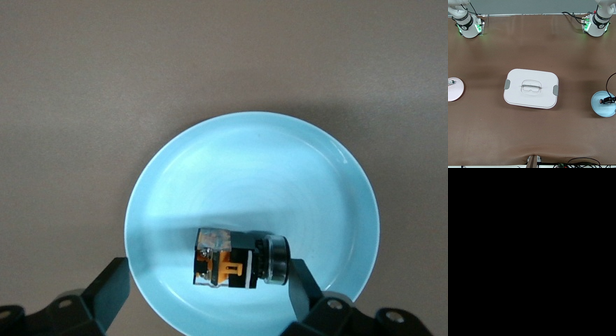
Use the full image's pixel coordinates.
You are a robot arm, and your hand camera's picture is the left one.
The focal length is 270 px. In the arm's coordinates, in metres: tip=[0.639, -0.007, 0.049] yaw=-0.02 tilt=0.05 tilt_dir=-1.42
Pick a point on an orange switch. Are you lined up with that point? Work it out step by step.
Orange switch: at (234, 260)
Where the gripper would land: (210, 259)
Offset right in the image ≈ 0.016 m
Offset up in the image ≈ -0.002 m
Image right, in the arm's axes = (cos(yaw), sin(yaw)) = (cos(-0.02), sin(-0.02)) = (1.000, -0.020)
Image up, in the arm's axes = (-sin(yaw), cos(yaw)) = (0.020, 1.000)
Move = offset right × image right + offset up × image up = 0.016 × (1.000, -0.020) + (-0.002) × (0.020, 1.000) = (0.016, -0.002) m
Target = tip + move = (0.639, -0.007) + (0.016, -0.002) = (0.655, -0.009) m
Distance to move = √(0.016² + (-0.002)²) = 0.016 m
Lined up (within 0.02 m)? 0.016 < 0.02, so yes
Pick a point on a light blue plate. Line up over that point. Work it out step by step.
Light blue plate: at (252, 168)
Where the gripper would land: (210, 259)
Offset right in the image ≈ 0.032 m
Offset up in the image ≈ 0.058 m
Image right, in the arm's axes = (cos(yaw), sin(yaw)) = (cos(-0.02), sin(-0.02)) = (1.000, -0.020)
Image up, in the arm's axes = (-sin(yaw), cos(yaw)) = (0.020, 1.000)
Move = offset right × image right + offset up × image up = 0.032 × (1.000, -0.020) + 0.058 × (0.020, 1.000) = (0.033, 0.057) m
Target = tip + move = (0.639, -0.007) + (0.033, 0.057) = (0.672, 0.050) m
Distance to move = √(0.033² + 0.057²) = 0.066 m
Already lined up (within 0.02 m)? 0.066 ≥ 0.02, so no
